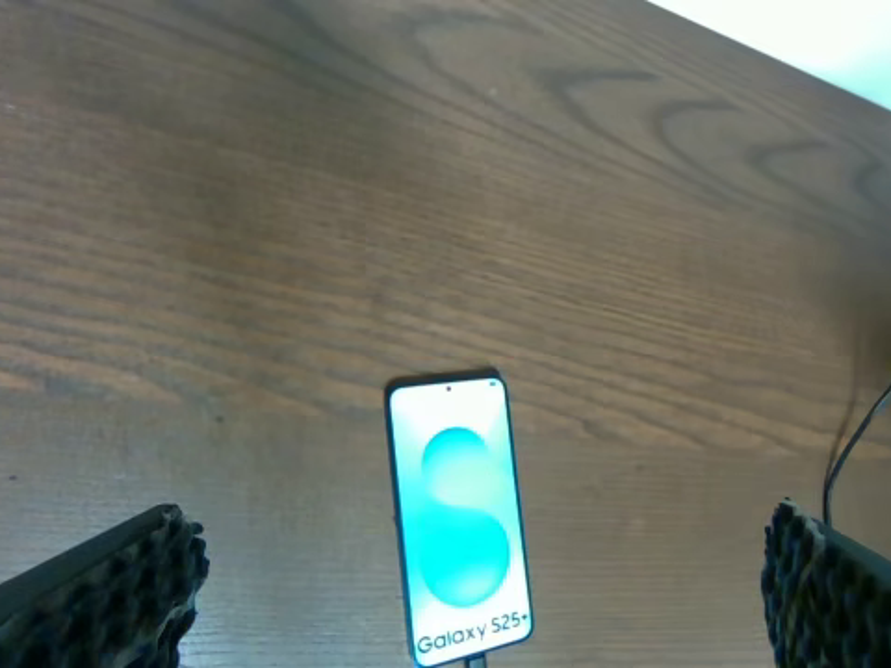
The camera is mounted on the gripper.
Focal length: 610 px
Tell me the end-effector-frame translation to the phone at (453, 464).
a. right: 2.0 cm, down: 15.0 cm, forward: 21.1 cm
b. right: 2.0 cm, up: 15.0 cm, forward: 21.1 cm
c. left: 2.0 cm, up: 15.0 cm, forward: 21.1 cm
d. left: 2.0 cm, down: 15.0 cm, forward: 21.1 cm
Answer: d
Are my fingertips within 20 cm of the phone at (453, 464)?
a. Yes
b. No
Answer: b
